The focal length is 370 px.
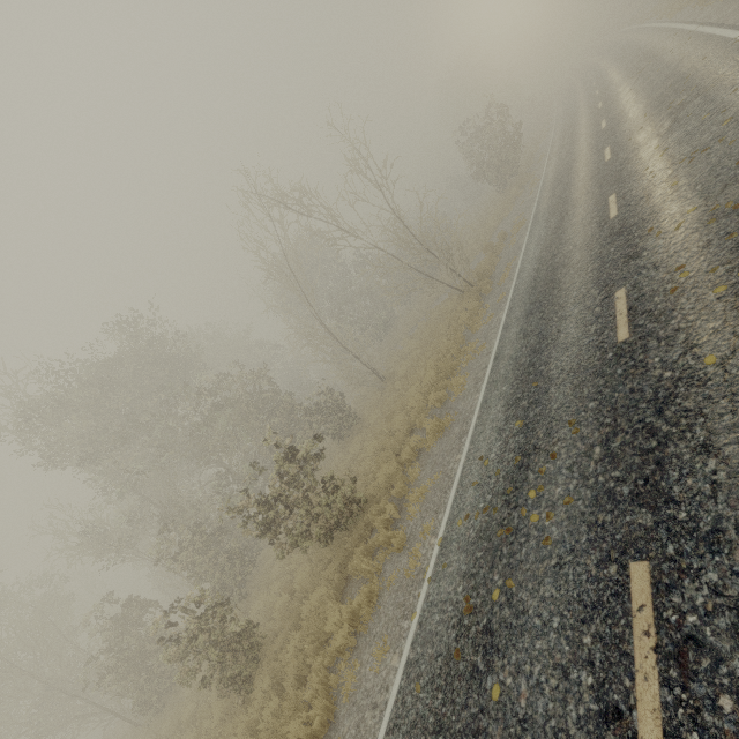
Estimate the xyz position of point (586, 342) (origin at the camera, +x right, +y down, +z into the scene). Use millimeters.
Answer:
(3845, -482, 6562)

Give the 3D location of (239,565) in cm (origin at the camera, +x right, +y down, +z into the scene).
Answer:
(-536, 807, 1524)

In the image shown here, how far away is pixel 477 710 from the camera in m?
3.94

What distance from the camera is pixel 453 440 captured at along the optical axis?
9234mm

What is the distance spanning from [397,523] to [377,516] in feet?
2.66

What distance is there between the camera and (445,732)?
4109mm

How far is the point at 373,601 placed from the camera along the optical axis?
7.41 m

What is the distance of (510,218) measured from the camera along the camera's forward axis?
70.9 feet

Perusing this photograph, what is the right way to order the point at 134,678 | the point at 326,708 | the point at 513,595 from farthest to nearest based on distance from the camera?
the point at 134,678 > the point at 326,708 > the point at 513,595

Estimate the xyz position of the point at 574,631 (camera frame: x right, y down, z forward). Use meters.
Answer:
(1.99, 2.54, 3.59)

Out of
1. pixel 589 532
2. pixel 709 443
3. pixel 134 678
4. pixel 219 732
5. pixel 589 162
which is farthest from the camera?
pixel 134 678

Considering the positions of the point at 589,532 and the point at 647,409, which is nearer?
the point at 589,532

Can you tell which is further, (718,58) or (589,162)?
(589,162)

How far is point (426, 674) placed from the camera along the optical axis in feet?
16.1

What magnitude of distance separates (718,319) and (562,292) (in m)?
4.35

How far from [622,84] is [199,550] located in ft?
93.9

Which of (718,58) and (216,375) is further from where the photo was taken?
(216,375)

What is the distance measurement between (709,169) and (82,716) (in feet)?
93.4

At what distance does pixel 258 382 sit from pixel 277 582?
10464 mm

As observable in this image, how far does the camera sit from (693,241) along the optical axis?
19.2ft

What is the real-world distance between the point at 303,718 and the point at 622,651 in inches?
251

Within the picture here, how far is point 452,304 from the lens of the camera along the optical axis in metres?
18.2

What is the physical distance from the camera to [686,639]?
9.36ft
